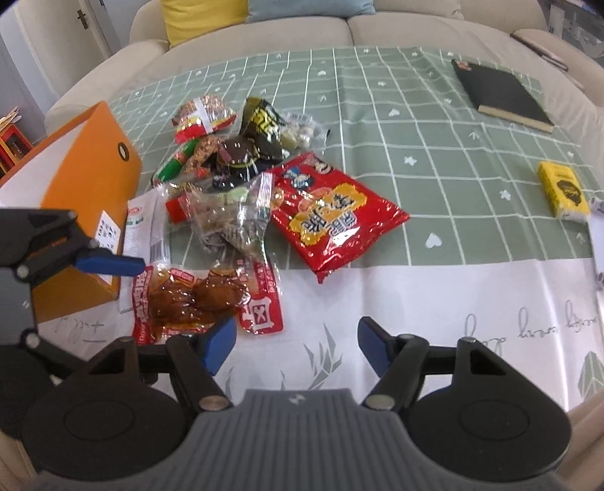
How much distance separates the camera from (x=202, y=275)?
22.5cm

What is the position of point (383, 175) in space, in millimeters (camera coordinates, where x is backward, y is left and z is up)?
(-253, -81, 75)

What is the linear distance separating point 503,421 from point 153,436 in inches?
2.93

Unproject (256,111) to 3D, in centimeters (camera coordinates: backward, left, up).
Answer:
(-24.2, 4.0, 13.5)

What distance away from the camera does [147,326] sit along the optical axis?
0.203 meters

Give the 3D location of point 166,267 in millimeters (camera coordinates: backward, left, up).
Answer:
(-226, 114, -11)

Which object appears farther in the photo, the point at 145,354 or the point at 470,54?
the point at 470,54

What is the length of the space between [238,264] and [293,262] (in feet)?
0.137

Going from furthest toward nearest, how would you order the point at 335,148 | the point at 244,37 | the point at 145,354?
the point at 244,37 > the point at 335,148 > the point at 145,354

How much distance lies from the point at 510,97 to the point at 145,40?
1.331 m

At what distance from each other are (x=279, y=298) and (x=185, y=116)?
262mm

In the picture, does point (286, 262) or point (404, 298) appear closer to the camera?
point (404, 298)

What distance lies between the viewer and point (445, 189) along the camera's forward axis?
0.236m

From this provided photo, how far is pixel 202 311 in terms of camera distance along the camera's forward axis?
20.0cm

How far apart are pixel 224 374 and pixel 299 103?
13.55 inches

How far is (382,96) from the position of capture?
1.105ft

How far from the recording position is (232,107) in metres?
0.380

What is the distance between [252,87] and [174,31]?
0.820 m

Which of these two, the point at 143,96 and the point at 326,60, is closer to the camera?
the point at 326,60

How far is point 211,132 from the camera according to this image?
31.9 centimetres

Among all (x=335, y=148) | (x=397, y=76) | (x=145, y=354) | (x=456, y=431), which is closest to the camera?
(x=456, y=431)

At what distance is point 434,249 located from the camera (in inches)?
8.11

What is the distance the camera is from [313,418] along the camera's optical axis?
1.97 inches
